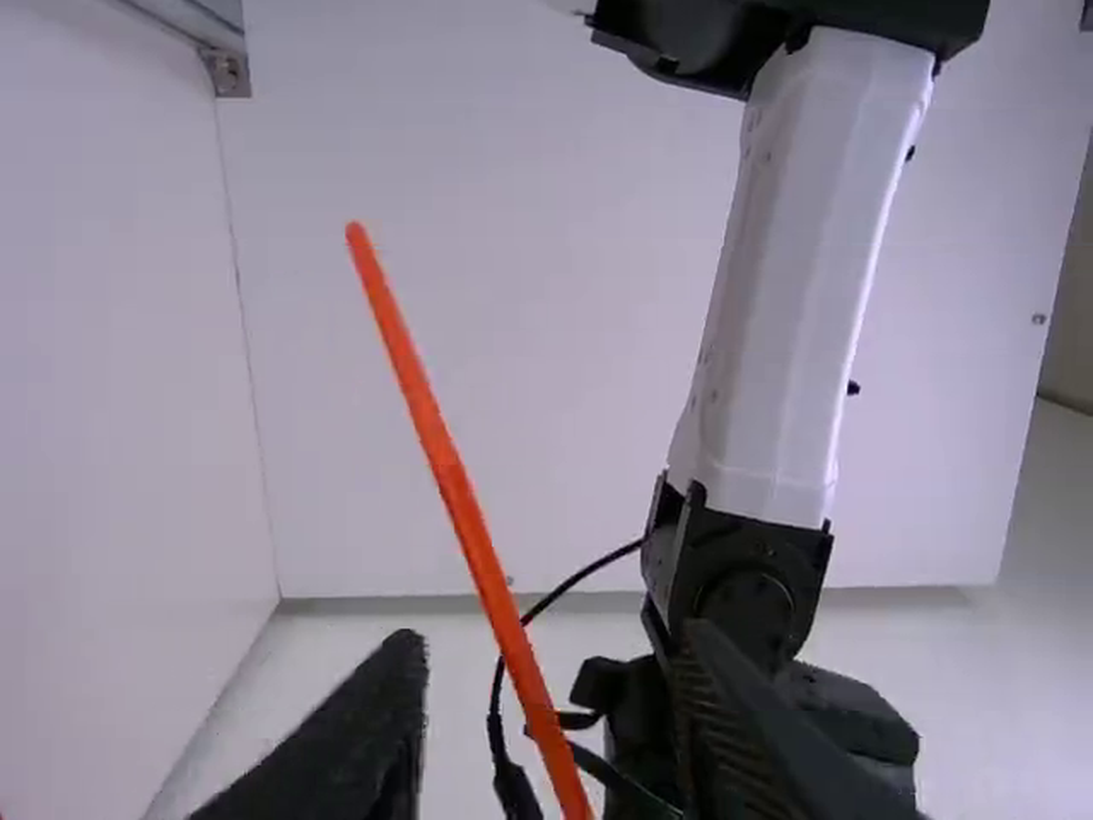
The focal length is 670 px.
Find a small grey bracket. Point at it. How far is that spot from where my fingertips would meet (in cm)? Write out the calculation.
Where the fingertips would meet: pixel (553, 663), depth ≈ 9.5 cm
Small grey bracket: pixel (229, 69), depth ≈ 69.0 cm
Ahead = object depth − fingertip depth = 69.0 − 9.5 = 59.5 cm
Right of the fingertips ≈ -33.3 cm
Down from the fingertips ≈ -39.7 cm
Straight-line distance = √(ahead² + right² + down²) = √(59.5² + (-33.3)² + (-39.7)²) = 78.9 cm
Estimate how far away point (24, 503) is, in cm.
43.7
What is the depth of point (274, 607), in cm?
87.4
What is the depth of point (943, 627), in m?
0.855
